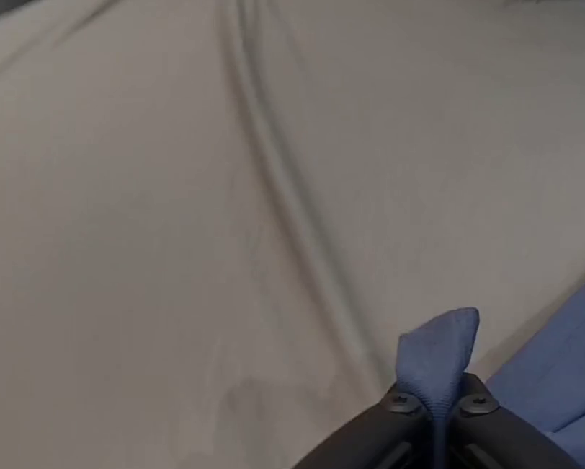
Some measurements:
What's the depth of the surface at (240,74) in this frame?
Approx. 40.1 centimetres
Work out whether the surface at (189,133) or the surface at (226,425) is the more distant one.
The surface at (189,133)
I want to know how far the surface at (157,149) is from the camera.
Approx. 32.5 centimetres
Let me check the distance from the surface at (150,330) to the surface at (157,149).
Approx. 15.4 centimetres
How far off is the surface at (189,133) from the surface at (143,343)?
Approx. 17.9 centimetres
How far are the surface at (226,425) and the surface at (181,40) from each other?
Approx. 41.5 centimetres
